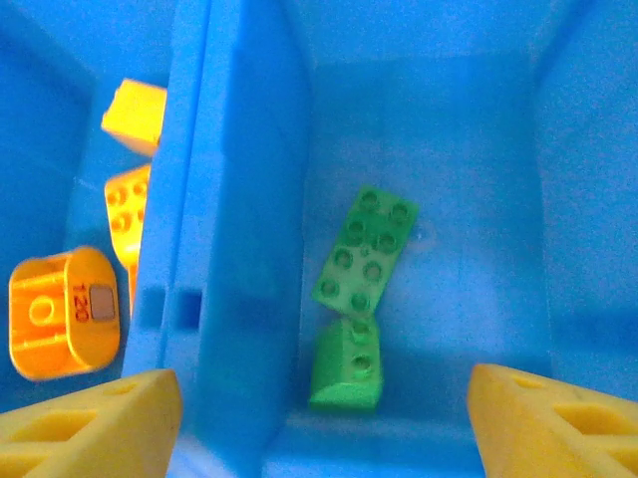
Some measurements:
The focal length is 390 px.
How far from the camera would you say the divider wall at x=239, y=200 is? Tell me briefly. Looks like 125 mm.
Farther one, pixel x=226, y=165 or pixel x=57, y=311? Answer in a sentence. Pixel x=57, y=311 is further.
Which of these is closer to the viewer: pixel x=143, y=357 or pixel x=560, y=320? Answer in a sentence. It looks like pixel x=143, y=357 is nearer.
